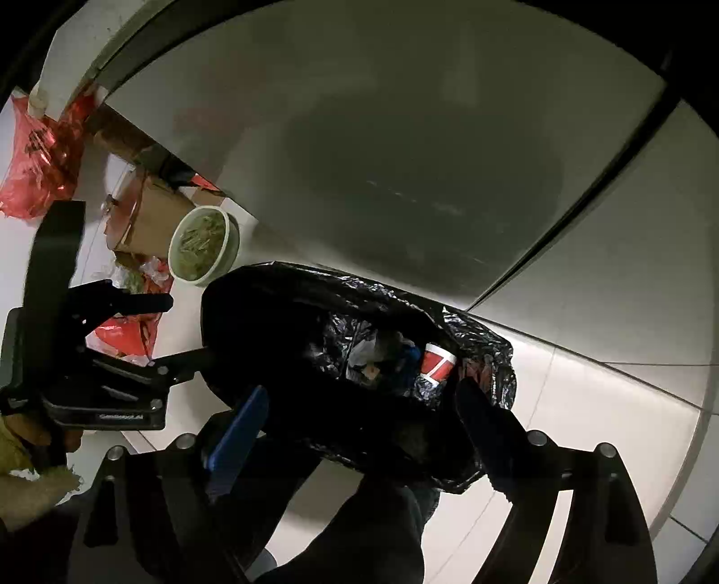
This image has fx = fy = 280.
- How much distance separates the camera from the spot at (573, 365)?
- 456 millimeters.
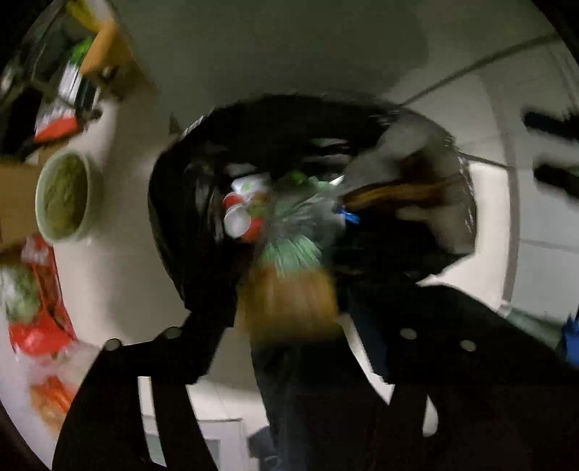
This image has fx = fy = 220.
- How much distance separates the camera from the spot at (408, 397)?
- 46 millimeters.
